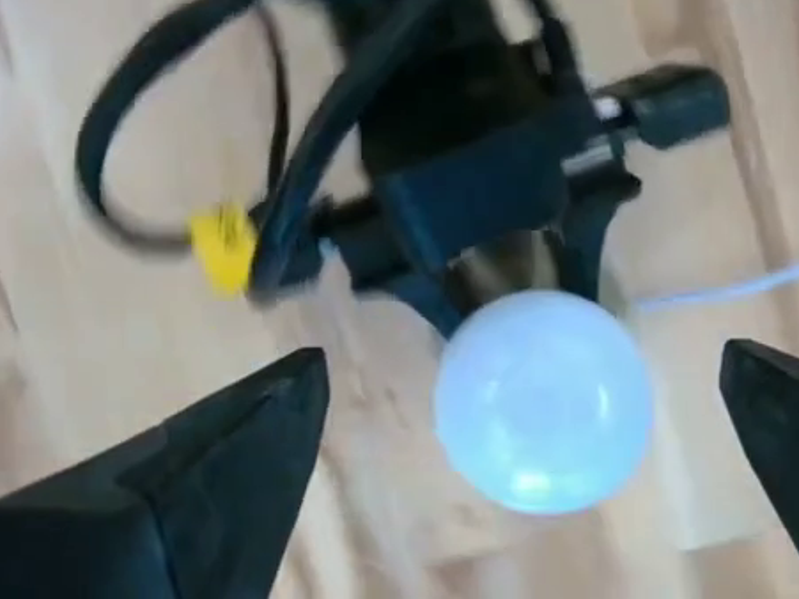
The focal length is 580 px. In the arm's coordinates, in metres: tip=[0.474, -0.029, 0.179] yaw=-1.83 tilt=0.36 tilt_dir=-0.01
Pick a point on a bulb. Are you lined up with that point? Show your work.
Bulb: at (544, 406)
Spot straight below the gripper: (528, 342)
Gap right in the image ≈ 0.005 m
Gap up in the image ≈ -0.018 m
Image right, in the arm's axes = (cos(yaw), sin(yaw)) = (cos(-1.83), sin(-1.83)) = (-0.256, -0.967)
Image up, in the arm's axes = (-sin(yaw), cos(yaw)) = (0.967, -0.256)
Move = gap right × image right + gap up × image up = 0.005 × (-0.256, -0.967) + (-0.018) × (0.967, -0.256) = (-0.019, 0.000) m
New position = tip + move = (0.474, -0.029) + (-0.019, 0.000) = (0.455, -0.029) m
Distance to move = √((-0.019)² + 0.000²) = 0.019 m
Lined up (within 0.02 m)? 0.019 < 0.02, so yes
